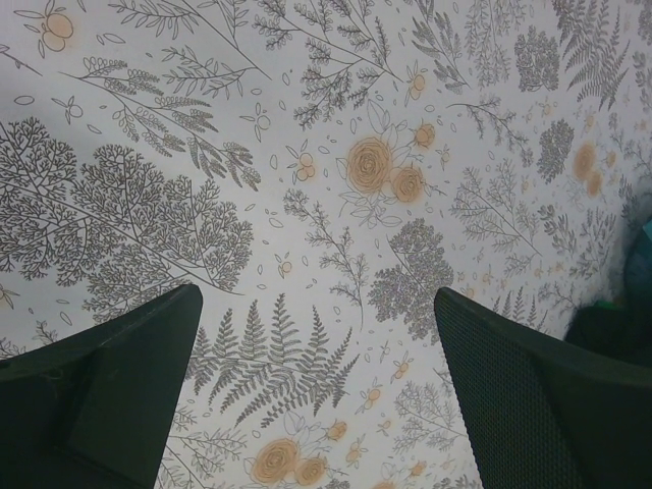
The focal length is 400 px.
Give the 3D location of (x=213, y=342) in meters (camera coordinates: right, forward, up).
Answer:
(-0.067, 0.257, -0.061)

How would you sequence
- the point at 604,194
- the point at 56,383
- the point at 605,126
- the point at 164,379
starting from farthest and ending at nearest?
the point at 604,194, the point at 605,126, the point at 164,379, the point at 56,383

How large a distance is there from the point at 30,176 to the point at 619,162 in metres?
0.569

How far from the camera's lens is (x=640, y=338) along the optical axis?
0.460 meters

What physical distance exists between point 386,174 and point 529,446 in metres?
0.232

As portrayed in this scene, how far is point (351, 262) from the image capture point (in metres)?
0.298

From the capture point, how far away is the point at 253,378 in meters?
0.279

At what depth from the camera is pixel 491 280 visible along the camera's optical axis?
393 millimetres

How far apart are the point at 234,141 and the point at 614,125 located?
1.436ft

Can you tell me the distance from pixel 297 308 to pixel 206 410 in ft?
0.299

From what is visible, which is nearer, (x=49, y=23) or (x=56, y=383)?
(x=56, y=383)

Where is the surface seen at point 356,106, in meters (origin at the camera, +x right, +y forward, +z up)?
(0.025, 0.266, 0.095)

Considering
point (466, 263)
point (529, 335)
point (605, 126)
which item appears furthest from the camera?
point (605, 126)

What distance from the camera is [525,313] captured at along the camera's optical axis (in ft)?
1.445

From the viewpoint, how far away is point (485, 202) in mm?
358

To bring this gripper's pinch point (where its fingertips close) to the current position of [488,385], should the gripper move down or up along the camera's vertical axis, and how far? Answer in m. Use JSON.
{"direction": "down", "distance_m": 0.017}

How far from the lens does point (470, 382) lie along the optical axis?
11.5cm

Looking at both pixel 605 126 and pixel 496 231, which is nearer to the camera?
pixel 496 231

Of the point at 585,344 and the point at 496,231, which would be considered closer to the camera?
the point at 496,231

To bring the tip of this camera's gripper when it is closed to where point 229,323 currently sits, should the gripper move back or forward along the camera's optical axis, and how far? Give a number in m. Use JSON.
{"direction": "forward", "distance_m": 0.110}

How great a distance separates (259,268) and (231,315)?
1.38 inches

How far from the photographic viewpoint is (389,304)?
1.080 ft

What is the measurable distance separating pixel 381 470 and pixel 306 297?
0.214 meters

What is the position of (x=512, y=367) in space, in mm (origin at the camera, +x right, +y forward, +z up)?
(44, 89, -27)

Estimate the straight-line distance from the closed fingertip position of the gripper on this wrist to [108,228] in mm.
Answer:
128

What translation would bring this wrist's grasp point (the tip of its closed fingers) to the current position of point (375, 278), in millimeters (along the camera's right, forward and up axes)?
(46, 165, -6)

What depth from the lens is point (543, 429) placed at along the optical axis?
0.252ft
